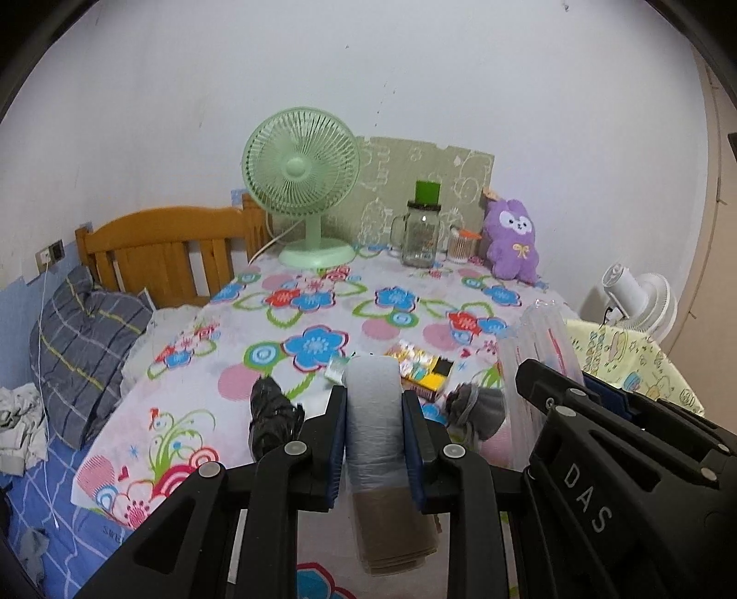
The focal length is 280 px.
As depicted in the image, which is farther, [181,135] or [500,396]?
[181,135]

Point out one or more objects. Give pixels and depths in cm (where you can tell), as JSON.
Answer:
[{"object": "grey cloth", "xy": [479, 405], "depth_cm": 24.1}, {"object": "wooden headboard", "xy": [161, 239], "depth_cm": 68.5}, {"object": "grey pillow", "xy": [83, 341]}, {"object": "flowered table", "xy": [322, 313], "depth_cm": 42.7}, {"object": "glass jar", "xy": [421, 230]}, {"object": "purple plush", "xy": [511, 239], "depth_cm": 57.6}]

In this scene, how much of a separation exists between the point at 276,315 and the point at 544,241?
0.73 m

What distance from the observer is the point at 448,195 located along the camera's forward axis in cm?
65.1

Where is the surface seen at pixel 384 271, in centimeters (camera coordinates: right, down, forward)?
(2.7, -10.4, 57.9)

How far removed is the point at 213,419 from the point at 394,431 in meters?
0.23

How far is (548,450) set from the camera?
2.57 inches

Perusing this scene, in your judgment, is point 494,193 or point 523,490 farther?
point 494,193

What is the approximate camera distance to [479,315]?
448 mm

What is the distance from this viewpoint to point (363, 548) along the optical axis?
7.9 cm

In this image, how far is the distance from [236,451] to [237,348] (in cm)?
15.8

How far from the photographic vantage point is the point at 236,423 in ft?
0.80

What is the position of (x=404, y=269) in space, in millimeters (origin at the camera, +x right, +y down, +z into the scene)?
(69, -112, 596)

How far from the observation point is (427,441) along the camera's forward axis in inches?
3.30

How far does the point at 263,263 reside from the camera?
58.9 cm

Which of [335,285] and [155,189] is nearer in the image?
[335,285]

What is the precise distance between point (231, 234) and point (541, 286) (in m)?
0.81

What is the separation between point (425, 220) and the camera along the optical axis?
1.814ft
